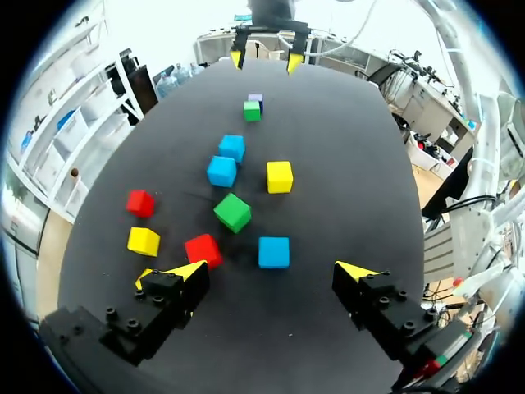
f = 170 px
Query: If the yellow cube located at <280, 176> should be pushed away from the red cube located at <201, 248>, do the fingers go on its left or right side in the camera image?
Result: left
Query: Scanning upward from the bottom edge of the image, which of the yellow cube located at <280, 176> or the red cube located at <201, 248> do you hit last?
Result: the yellow cube
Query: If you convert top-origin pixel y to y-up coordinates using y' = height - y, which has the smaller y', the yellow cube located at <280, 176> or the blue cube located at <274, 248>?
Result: the blue cube
